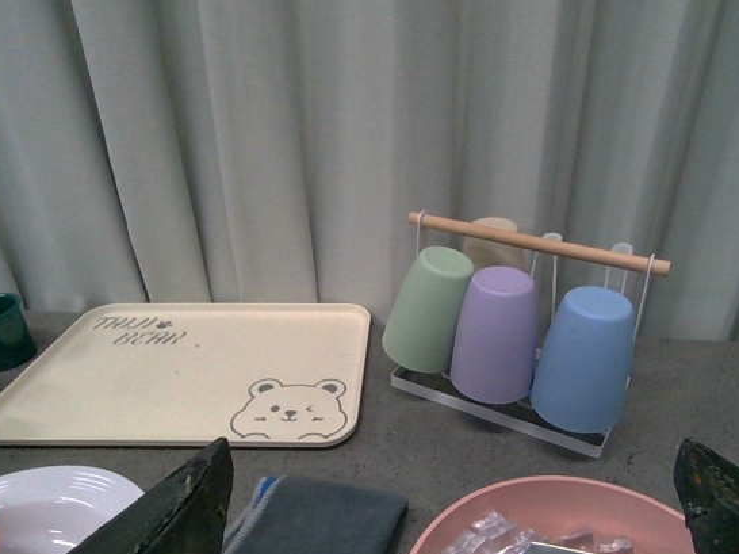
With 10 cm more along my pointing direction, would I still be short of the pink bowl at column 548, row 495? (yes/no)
Yes

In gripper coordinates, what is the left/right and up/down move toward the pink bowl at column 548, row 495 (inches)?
Right by 3 in; down by 8 in

